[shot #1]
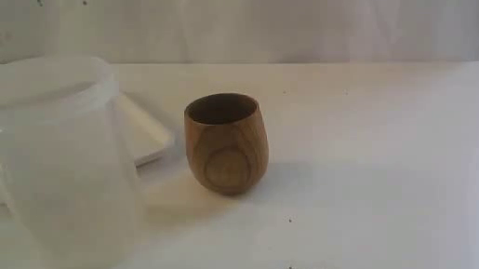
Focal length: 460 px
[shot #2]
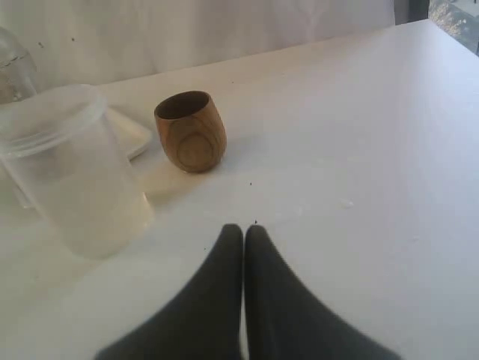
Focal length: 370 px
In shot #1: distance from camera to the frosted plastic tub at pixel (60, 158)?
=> 31.1 centimeters
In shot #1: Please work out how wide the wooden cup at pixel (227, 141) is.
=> 7.9 centimeters
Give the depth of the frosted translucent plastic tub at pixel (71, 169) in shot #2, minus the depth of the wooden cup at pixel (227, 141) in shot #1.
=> -9.0 centimeters
